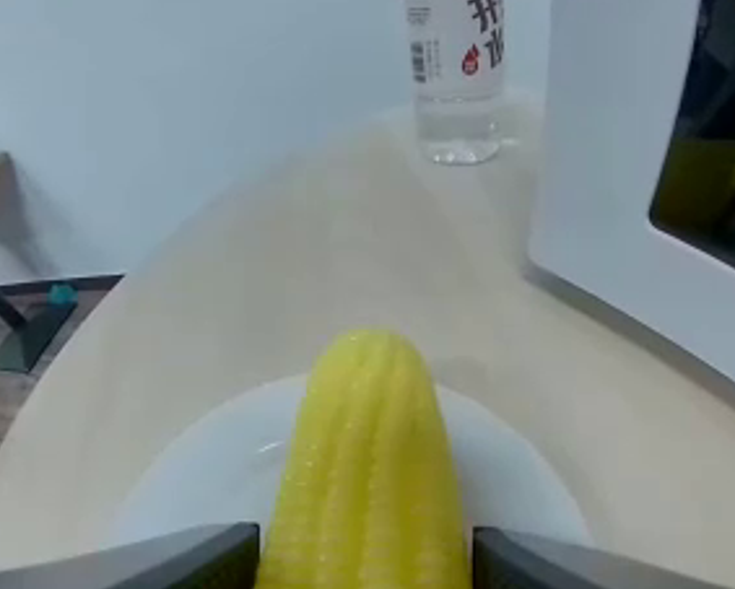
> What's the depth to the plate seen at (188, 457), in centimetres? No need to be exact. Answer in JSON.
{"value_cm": 13}
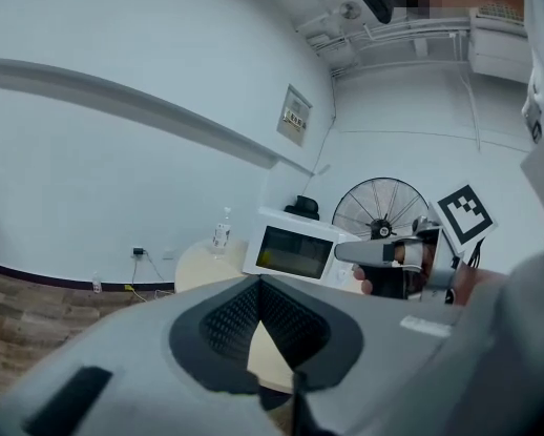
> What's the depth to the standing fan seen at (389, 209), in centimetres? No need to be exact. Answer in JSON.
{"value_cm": 107}
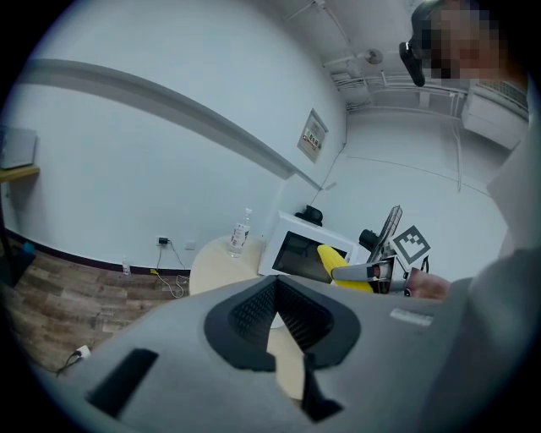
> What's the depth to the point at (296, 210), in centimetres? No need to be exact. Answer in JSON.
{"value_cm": 171}
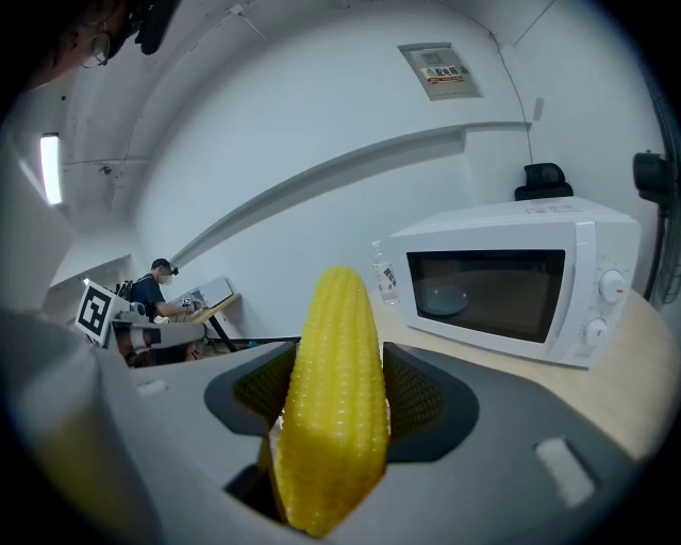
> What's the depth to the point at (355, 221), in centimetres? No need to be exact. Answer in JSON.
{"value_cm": 115}
